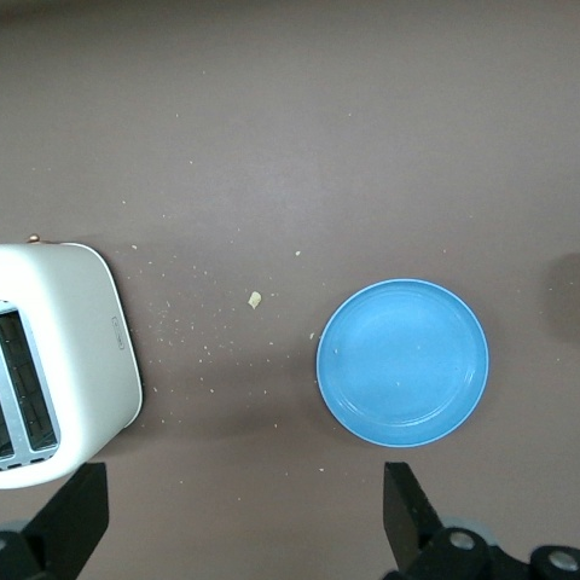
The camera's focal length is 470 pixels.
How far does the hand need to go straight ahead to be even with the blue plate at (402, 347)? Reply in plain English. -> The forward distance from the fingertips along the gripper's axis to the blue plate is 39.2 cm.
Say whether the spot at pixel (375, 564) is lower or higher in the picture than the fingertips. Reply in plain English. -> The spot at pixel (375, 564) is lower in the picture.
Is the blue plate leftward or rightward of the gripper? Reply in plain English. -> In the photo, the blue plate is found to the right of the gripper.
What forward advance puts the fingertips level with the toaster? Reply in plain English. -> Ignoring sideways offset, the toaster is ahead of the fingertips along the approach axis by 26.5 cm.
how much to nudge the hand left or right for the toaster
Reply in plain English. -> With respect to the gripper tips, the lateral displacement of the toaster is 22.4 cm left.
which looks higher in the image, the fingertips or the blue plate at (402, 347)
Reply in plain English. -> The blue plate at (402, 347) is higher in the image.
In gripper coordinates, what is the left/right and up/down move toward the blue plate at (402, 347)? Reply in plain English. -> To center the blue plate at (402, 347) on the tool axis, the gripper moves 16.0 cm right and 3.4 cm down.
